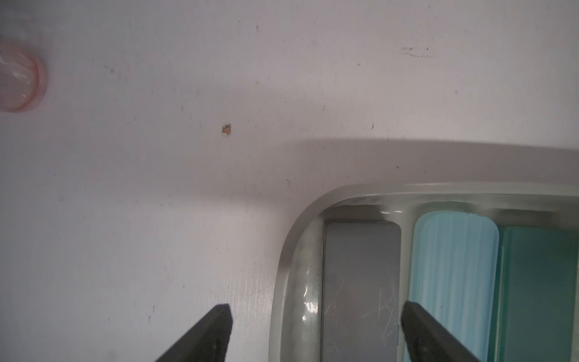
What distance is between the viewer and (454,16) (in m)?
0.21

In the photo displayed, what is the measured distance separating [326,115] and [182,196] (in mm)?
159

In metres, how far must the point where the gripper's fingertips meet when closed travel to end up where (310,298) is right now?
0.10

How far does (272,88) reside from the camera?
0.651 ft

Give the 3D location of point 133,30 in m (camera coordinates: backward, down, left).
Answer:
(-0.193, -0.140, 0.158)

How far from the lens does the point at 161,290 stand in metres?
0.20

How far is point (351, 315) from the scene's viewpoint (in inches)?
7.12

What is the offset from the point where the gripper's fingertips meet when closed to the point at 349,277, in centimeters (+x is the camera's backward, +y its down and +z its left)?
(-8.5, 2.4, -4.4)

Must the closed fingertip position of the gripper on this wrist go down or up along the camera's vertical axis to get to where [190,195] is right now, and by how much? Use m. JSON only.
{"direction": "up", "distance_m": 0.043}

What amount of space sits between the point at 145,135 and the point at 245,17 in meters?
0.14

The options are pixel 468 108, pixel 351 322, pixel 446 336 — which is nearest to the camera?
pixel 446 336

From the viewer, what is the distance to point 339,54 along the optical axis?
20.2 centimetres

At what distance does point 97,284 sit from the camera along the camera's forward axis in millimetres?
193

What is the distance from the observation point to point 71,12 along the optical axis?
190mm

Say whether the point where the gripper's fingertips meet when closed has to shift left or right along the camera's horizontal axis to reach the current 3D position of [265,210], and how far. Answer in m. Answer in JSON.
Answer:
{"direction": "left", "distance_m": 0.033}

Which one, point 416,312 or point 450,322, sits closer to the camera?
point 416,312

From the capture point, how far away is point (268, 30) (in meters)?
0.20

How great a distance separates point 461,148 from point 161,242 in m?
0.31

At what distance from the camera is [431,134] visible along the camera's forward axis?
0.20 m

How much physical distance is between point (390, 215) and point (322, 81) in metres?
0.14

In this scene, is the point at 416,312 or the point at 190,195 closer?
the point at 416,312

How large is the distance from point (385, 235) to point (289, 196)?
93mm

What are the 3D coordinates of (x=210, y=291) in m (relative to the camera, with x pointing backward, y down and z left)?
(-0.197, 0.095, 0.087)

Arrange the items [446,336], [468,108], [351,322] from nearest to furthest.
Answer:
[446,336]
[351,322]
[468,108]

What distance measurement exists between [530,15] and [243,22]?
29.8 centimetres

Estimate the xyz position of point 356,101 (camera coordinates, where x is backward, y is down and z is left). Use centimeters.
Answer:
(-20.2, -8.0, -5.7)

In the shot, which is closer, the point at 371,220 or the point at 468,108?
the point at 371,220
